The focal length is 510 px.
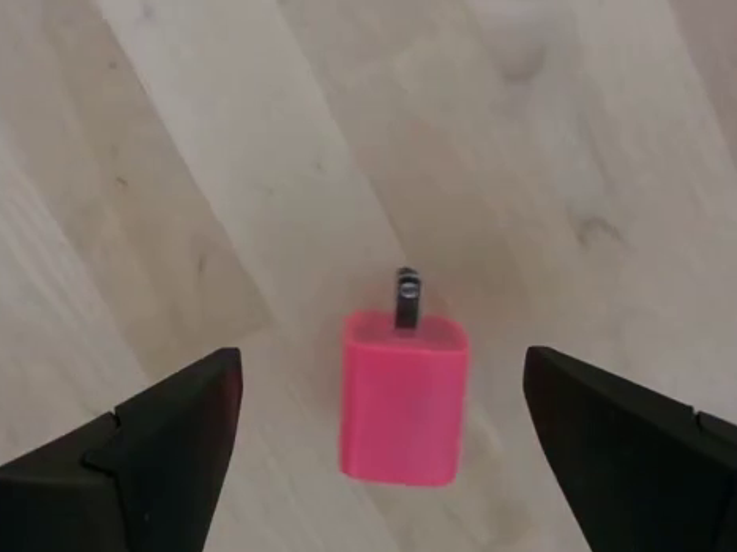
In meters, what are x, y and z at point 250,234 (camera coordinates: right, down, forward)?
(-0.038, -0.013, 0.159)

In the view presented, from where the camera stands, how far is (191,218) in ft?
0.522

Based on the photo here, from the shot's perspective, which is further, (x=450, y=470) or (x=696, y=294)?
(x=696, y=294)

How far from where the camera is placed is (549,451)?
9.8cm

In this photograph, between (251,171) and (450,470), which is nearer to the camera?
(450,470)

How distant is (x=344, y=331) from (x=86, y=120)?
10.6 centimetres

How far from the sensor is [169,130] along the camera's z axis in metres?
0.154

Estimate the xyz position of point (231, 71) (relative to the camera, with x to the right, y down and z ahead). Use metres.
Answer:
(-0.042, -0.062, 0.151)

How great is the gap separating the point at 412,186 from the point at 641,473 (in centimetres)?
10.2

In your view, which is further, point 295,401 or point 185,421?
point 295,401

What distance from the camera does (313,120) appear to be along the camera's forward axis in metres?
0.153

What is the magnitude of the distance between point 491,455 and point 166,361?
0.370ft

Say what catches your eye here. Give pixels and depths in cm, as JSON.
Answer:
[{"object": "red-pink block", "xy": [404, 398], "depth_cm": 12.9}]

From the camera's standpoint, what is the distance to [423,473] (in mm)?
133

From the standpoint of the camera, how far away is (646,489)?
0.072 meters

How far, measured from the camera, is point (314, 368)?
16.6 cm

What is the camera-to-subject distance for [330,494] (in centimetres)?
17.4

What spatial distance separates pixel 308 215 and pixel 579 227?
82 mm
